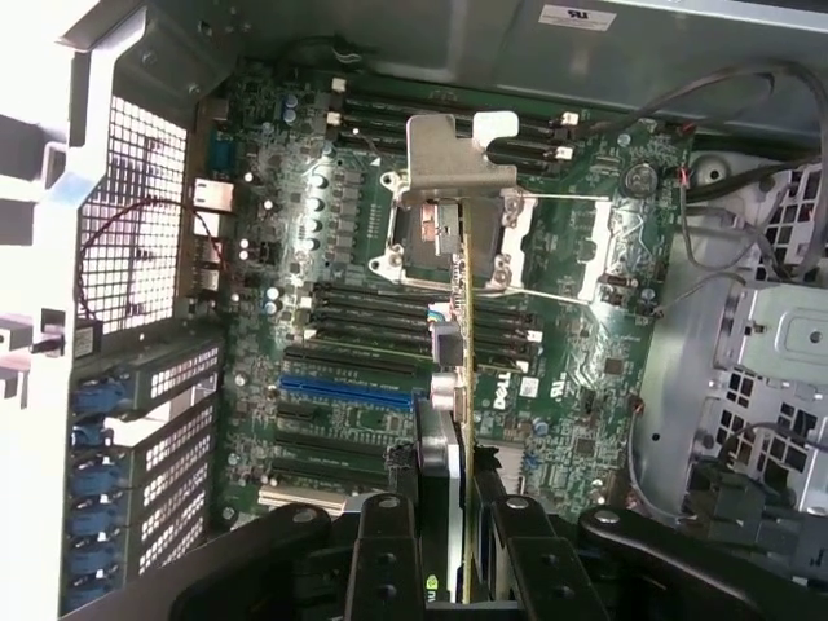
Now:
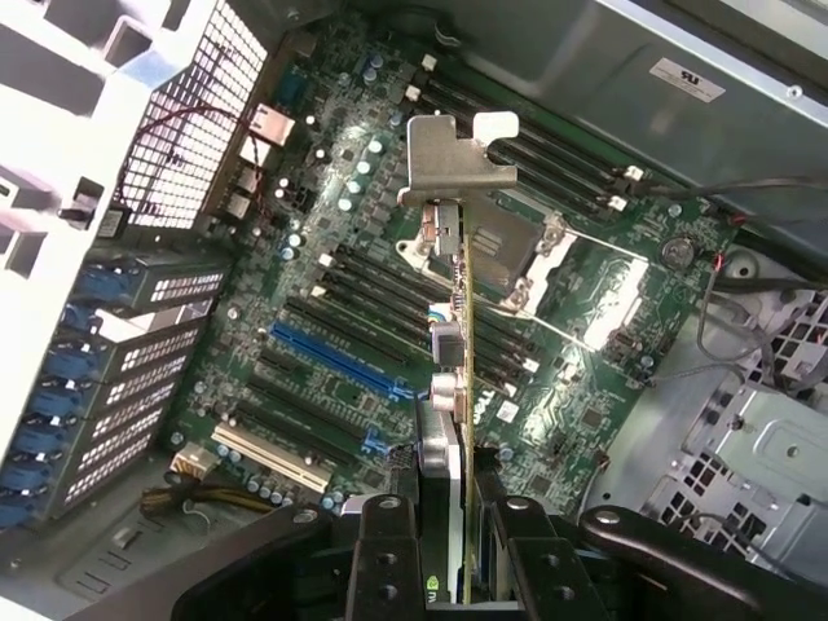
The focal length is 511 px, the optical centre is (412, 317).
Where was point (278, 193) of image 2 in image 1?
[243, 255]
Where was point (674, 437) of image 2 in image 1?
[703, 357]
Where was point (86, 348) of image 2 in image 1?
[106, 461]
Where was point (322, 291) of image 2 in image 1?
[313, 332]
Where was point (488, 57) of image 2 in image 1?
[395, 60]
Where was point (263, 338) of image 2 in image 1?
[275, 394]
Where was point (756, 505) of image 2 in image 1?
[800, 400]
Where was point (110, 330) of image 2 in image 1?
[123, 436]
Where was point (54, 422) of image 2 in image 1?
[101, 538]
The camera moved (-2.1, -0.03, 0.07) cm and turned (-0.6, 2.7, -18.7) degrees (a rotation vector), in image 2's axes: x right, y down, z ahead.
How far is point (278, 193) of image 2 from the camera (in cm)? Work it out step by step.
Same point in image 1: (243, 255)
Lens distortion: small
Corrected for the turn = (243, 255) rotated by (0.6, -2.7, 18.7) degrees = (246, 193)
Shift in x = 246 - 278 = -32 px
Pixels from centre = 246 - 412 = -166 px
Depth = (focal length · move right - pixels from centre · move ahead) / shift = (511 · (-2.1) - (-166) · 0.07) / (-32) = (-1073.1 - (-11.62)) / (-32) = -1061.48 / (-32) = 33.2 cm
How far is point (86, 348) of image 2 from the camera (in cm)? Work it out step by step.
Same point in image 1: (106, 461)
Lens distortion: small
Corrected for the turn = (106, 461) rotated by (0.6, -2.7, 18.7) degrees = (43, 347)
Shift in x = 43 - 86 = -43 px
Pixels from centre = 43 - 412 = -369 px
Depth = (focal length · move right - pixels from centre · move ahead) / shift = (511 · (-2.1) - (-369) · 0.07) / (-43) = (-1073.1 - (-25.83)) / (-43) = -1047.27 / (-43) = 24.4 cm
